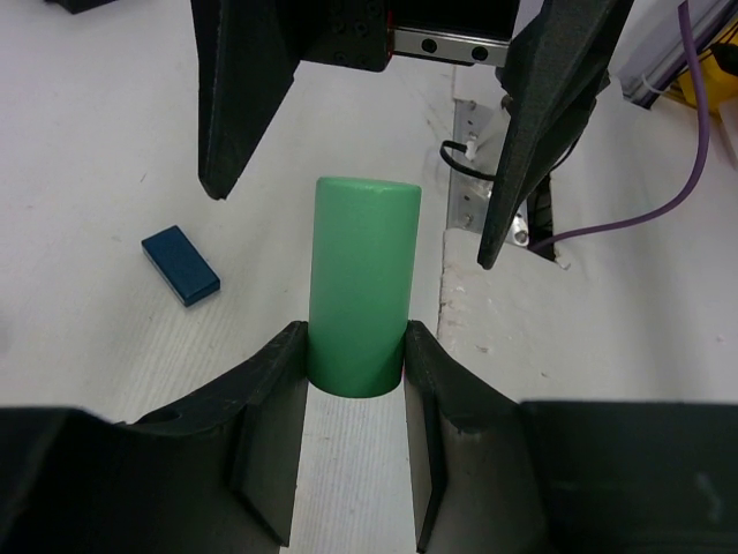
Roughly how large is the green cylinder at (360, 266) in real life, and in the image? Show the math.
Real size ≈ 6.2 cm
Endpoints: (347, 396), (369, 180)
Size in the image = sqrt((369 - 347)^2 + (396 - 180)^2) = 217 px
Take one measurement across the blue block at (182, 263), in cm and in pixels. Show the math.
Real size ≈ 3.0 cm
Endpoints: (164, 277), (197, 252)
Size in the image = sqrt((197 - 164)^2 + (277 - 252)^2) = 41 px
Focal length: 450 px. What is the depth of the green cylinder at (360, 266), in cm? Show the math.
Distance from the camera = focal length * real size / size in the image = 450 * 6.2 / 217 = 12.9 cm
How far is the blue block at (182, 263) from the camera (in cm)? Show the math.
Distance from the camera = focal length * real size / size in the image = 450 * 3.0 / 41 = 32.9 cm
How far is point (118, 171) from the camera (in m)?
0.372
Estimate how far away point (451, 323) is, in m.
0.389
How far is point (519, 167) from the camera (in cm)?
12.6
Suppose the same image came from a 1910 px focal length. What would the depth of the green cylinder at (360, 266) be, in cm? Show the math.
Distance from the camera = focal length * real size / size in the image = 1910 * 6.2 / 217 = 54.6 cm
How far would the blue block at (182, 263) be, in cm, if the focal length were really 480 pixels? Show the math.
Distance from the camera = focal length * real size / size in the image = 480 * 3.0 / 41 = 35.1 cm
